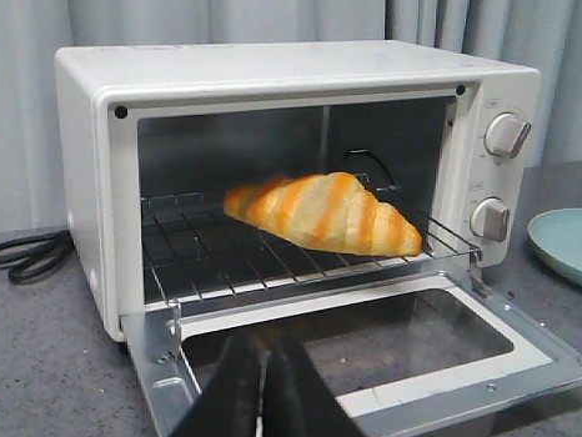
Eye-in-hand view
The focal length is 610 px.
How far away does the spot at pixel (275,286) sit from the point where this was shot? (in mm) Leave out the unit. 478
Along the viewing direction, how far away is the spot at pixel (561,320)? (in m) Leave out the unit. 0.539
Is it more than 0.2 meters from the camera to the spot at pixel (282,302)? yes
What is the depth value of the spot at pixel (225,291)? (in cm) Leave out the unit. 47.1
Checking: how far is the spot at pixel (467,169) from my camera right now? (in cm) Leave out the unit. 50.8
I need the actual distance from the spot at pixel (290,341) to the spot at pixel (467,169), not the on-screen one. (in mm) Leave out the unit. 431
